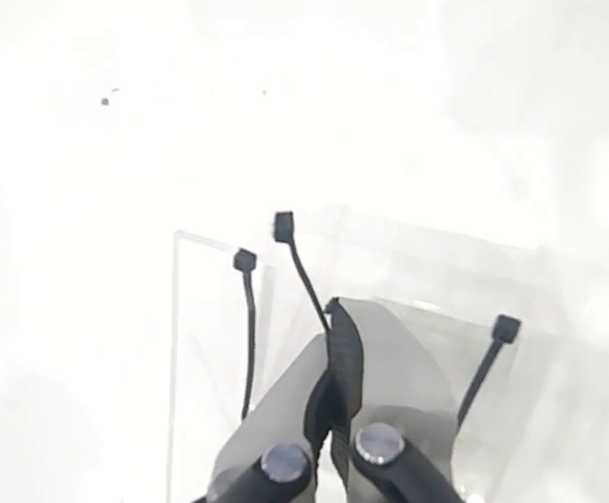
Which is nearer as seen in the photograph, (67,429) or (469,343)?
(469,343)

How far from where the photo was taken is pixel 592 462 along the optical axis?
0.405ft

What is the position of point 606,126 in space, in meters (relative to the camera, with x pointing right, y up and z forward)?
(0.073, 0.029, 0.113)

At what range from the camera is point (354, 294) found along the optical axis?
14.8cm

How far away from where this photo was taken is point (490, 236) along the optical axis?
0.420 feet

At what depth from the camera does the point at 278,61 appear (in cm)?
14.6

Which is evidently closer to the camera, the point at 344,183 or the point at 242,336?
the point at 344,183

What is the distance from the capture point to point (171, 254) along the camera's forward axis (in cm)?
17.7

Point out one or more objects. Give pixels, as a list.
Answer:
- clear plate (188, 357)
- zip tie (298, 268)

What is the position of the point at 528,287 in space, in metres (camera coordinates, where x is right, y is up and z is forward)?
(0.064, -0.011, 0.126)

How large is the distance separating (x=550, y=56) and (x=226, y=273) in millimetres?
113

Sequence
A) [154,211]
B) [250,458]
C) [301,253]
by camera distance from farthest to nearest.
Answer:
1. [154,211]
2. [301,253]
3. [250,458]

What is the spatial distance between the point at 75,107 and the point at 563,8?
0.155m

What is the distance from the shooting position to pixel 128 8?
164 millimetres

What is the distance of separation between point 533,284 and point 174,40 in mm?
130

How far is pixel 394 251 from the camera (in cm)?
14.0

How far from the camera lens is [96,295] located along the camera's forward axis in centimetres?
19.9

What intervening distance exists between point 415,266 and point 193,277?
0.082 meters
